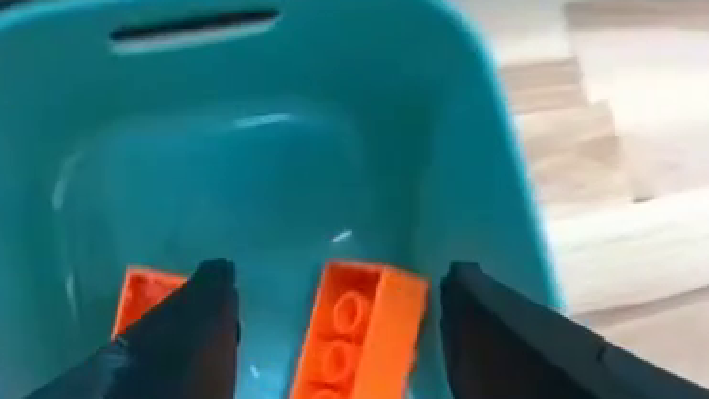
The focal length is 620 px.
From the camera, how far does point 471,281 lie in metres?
0.10

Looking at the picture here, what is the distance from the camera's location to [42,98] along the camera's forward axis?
0.546ft

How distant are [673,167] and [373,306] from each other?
15.4cm

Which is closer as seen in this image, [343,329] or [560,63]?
[343,329]

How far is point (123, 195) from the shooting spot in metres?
0.21

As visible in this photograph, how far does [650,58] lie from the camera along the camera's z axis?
0.27m

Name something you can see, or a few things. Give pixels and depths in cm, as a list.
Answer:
- orange brick [348,371]: 18.9 cm

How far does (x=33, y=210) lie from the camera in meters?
0.19

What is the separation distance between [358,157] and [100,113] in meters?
0.09

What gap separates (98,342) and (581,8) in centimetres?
23.2

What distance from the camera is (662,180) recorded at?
0.27m

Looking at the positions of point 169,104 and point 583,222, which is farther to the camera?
point 583,222

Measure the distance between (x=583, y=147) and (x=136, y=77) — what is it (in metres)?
0.18

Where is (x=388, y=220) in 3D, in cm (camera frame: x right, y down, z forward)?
(1.2, 0.7, 22.5)

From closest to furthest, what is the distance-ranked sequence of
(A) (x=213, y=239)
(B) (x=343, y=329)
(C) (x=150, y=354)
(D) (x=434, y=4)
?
1. (C) (x=150, y=354)
2. (D) (x=434, y=4)
3. (B) (x=343, y=329)
4. (A) (x=213, y=239)

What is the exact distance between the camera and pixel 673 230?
26.7cm

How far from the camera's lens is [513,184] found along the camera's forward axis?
16.3 cm

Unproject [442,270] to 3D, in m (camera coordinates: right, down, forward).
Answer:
(0.027, 0.022, 0.203)
